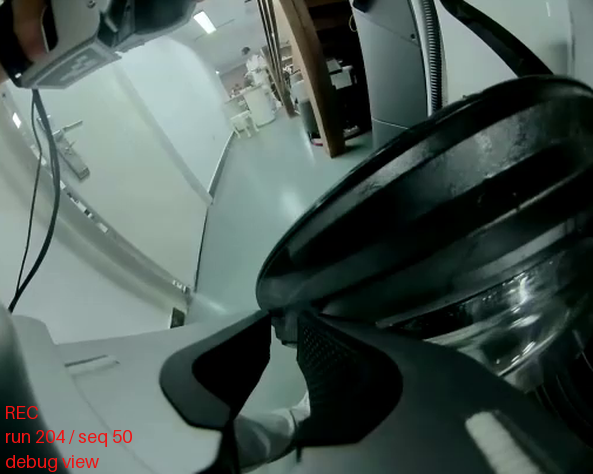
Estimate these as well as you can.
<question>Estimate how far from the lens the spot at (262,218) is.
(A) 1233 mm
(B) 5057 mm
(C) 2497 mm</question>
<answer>(A)</answer>
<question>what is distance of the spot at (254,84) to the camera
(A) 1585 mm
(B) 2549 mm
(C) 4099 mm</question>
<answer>(B)</answer>
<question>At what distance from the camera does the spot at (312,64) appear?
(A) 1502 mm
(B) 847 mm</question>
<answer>(B)</answer>
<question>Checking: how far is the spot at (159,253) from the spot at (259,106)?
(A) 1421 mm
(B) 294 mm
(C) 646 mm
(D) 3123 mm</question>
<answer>(D)</answer>
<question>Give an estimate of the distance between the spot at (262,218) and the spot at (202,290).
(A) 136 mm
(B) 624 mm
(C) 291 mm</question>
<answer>(B)</answer>
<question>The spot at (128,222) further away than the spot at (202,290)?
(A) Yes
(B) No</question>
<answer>(B)</answer>
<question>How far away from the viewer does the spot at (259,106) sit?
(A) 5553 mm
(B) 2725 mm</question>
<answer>(B)</answer>
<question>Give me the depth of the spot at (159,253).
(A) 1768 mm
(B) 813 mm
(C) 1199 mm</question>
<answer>(B)</answer>
